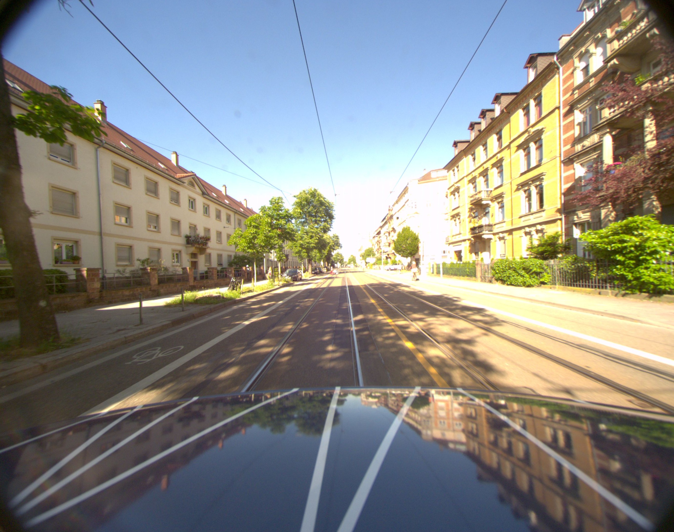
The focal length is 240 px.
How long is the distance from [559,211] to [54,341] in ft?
84.3

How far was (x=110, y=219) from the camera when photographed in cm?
1656

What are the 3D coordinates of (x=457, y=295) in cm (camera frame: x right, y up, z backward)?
(593, -133, -1175)

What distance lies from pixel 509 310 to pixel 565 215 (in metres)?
14.4

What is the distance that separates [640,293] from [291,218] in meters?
21.5

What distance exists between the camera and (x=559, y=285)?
1096cm

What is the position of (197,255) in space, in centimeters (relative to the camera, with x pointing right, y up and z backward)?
(-1567, 150, -2630)

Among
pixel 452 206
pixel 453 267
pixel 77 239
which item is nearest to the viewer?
pixel 77 239

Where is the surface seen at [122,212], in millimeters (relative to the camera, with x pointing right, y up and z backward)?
(-16095, 4196, -17606)

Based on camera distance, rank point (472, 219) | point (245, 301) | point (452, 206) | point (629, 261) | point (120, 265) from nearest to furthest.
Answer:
1. point (629, 261)
2. point (245, 301)
3. point (120, 265)
4. point (472, 219)
5. point (452, 206)

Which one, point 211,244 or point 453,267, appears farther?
point 211,244

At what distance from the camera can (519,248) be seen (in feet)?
69.1

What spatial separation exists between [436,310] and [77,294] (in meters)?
13.8

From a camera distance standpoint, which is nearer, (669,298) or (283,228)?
(669,298)

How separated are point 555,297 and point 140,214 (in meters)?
27.0

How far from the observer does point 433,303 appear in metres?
9.56

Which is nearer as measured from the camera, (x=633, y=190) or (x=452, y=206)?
(x=633, y=190)

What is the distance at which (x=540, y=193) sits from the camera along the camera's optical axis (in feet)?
63.8

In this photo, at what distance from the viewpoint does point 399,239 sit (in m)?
47.9

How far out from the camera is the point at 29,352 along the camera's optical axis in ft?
14.6

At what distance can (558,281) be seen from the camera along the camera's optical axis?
11179 mm

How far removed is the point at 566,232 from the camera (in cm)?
1672

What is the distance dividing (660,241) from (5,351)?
1737cm
